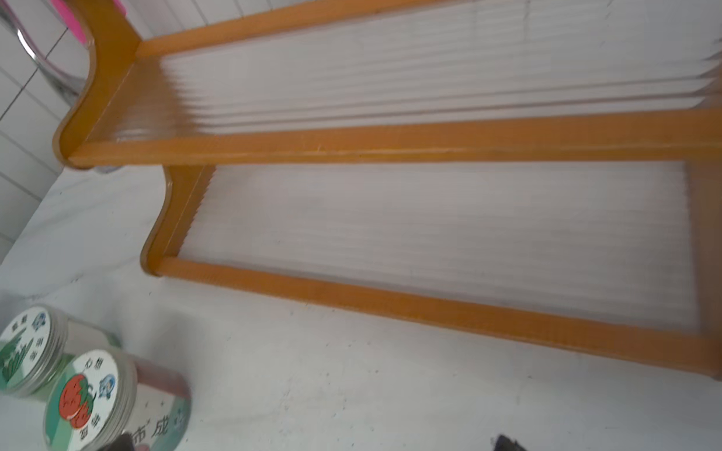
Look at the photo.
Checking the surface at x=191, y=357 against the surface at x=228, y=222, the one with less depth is the surface at x=191, y=357.
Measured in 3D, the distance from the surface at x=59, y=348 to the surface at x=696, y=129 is 47 centimetres.
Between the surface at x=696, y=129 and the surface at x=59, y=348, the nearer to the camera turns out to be the surface at x=696, y=129.
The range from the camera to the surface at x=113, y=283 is 46 centimetres.
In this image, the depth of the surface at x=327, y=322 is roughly 35 centimetres.
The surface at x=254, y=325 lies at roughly 37 centimetres from the camera.
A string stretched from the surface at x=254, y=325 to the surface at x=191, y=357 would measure 7 centimetres.
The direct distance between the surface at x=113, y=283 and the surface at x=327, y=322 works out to 31 centimetres.
